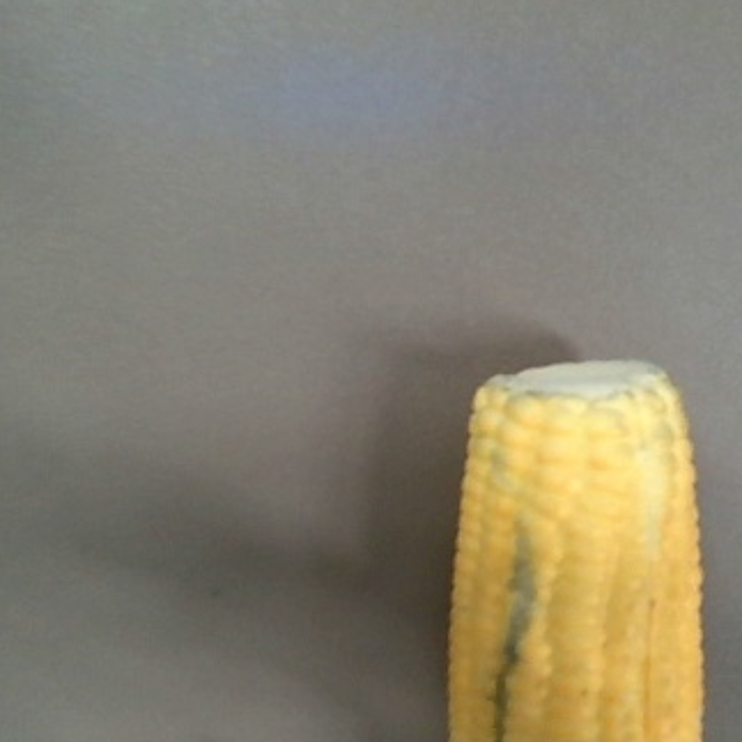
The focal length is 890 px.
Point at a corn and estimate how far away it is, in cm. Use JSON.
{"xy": [575, 616], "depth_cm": 14.1}
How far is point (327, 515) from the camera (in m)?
0.174
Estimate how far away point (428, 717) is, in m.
0.191
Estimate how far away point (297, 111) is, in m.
0.151
